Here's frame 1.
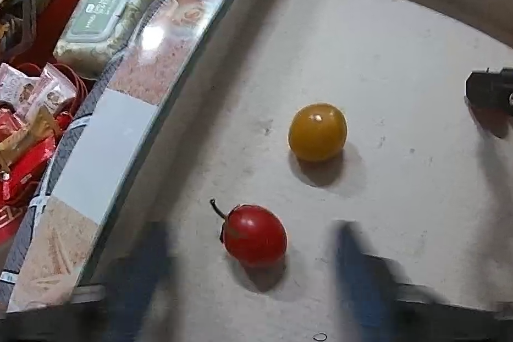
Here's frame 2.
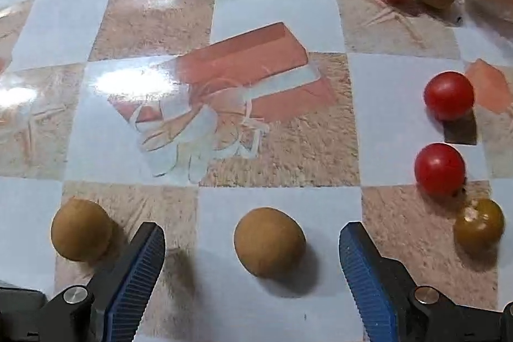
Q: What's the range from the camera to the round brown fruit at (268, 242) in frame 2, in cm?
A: around 10.9 centimetres
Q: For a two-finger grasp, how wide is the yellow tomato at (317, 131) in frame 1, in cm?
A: around 2.3 centimetres
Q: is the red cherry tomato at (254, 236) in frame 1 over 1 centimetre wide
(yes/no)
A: yes
